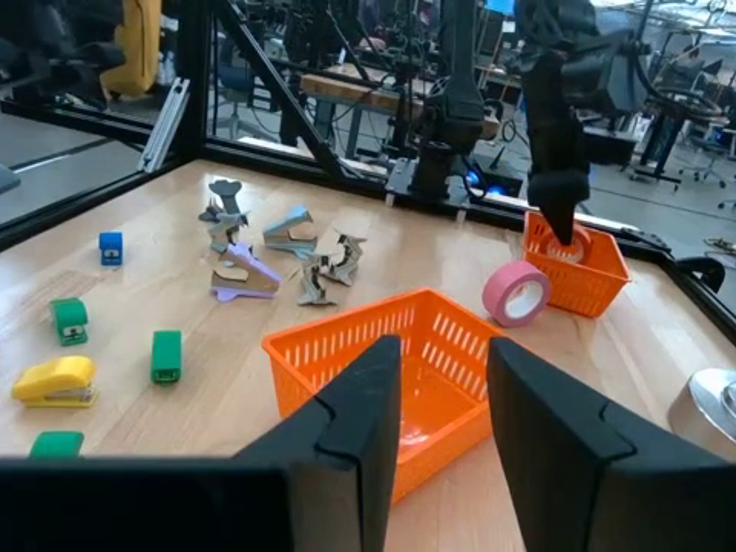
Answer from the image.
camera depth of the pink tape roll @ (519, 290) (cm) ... 46
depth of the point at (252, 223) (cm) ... 57
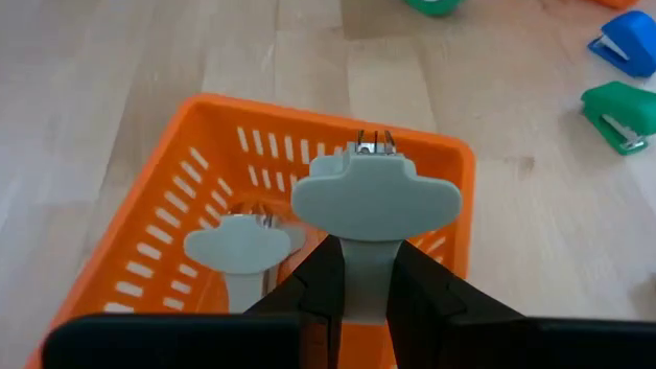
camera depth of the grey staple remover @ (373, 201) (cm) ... 8
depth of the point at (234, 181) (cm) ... 17
